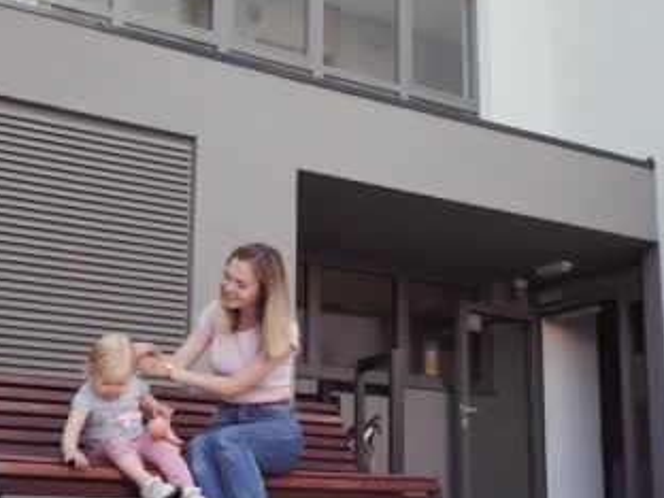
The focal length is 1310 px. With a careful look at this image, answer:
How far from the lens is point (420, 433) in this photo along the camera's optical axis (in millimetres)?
10913

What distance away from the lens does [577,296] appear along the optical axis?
446 inches

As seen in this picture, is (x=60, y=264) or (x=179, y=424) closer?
(x=179, y=424)

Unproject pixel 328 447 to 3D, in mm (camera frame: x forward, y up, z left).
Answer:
(5820, -886, 14)

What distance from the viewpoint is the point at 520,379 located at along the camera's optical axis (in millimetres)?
11619

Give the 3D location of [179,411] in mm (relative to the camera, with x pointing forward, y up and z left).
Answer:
(5578, -691, 645)

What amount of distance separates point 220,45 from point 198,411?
4.84m

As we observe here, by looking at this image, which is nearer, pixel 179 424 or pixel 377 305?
pixel 179 424

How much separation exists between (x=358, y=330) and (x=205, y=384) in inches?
247

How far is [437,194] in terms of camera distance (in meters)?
9.16

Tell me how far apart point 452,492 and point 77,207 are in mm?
4683

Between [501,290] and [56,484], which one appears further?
[501,290]

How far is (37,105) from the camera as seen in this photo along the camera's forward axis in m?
7.70

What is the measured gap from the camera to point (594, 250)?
10.5 metres

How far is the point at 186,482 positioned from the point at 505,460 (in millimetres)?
7148

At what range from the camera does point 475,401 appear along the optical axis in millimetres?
11285

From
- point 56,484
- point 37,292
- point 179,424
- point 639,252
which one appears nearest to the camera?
point 56,484

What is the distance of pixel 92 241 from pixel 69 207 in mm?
239

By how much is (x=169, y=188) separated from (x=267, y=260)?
337 cm

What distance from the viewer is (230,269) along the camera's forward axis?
4.78 metres

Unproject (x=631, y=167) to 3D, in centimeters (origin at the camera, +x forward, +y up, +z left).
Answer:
(1021, 65, -235)

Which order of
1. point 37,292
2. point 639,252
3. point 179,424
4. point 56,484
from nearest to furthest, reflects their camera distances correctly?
point 56,484, point 179,424, point 37,292, point 639,252

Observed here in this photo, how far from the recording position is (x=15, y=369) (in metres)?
7.39
